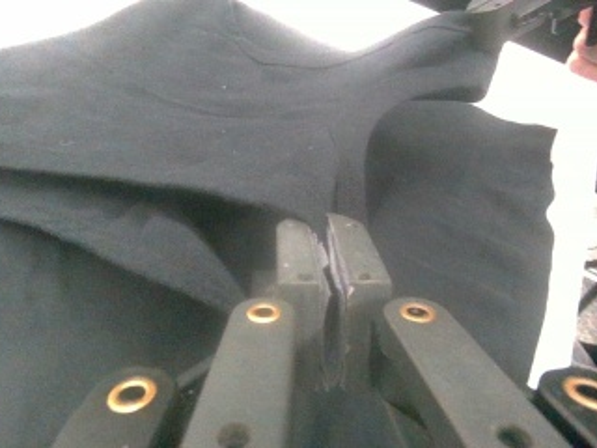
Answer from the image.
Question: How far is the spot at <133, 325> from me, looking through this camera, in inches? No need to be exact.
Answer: Approximately 6 in.

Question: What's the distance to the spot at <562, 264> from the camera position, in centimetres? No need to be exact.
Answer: Approximately 24 cm.

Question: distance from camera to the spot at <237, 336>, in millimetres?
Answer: Approximately 65 mm.

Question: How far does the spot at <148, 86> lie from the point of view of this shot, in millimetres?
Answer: Approximately 252 mm.

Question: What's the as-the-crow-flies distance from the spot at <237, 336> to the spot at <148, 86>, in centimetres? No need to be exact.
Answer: Approximately 23 cm.

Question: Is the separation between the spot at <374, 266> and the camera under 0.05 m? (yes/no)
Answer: No.

